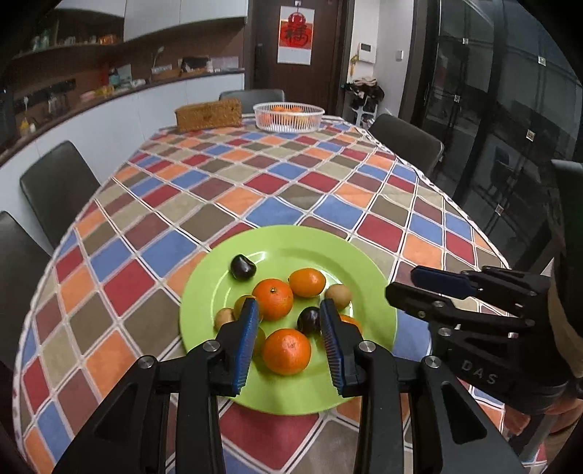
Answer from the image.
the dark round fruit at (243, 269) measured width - 2.8 cm
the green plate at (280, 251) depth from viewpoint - 27.1 cm
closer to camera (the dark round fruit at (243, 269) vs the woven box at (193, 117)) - the dark round fruit
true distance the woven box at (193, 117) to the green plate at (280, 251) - 70.9 cm
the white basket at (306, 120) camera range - 68.7 cm
